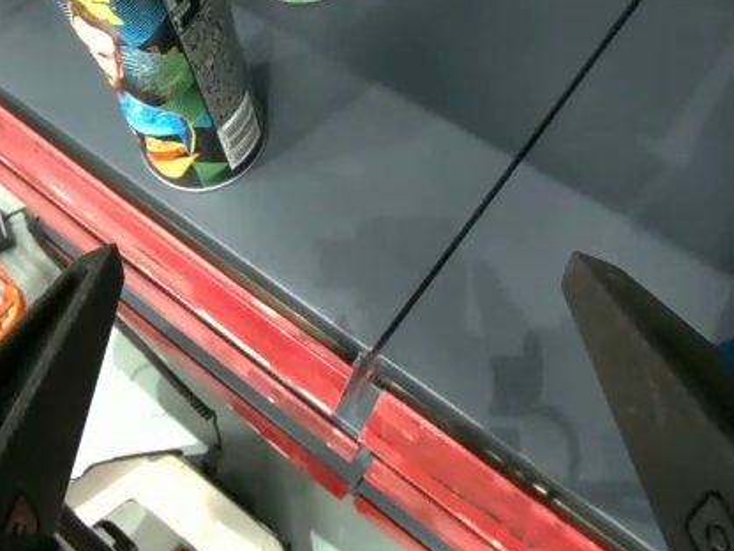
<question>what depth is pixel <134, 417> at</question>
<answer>126.5 cm</answer>
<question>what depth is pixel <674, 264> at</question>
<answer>28.3 cm</answer>
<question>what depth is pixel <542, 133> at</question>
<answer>31.1 cm</answer>
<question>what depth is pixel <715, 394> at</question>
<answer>8.9 cm</answer>
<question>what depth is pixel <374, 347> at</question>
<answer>26.4 cm</answer>
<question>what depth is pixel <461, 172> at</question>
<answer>30.0 cm</answer>
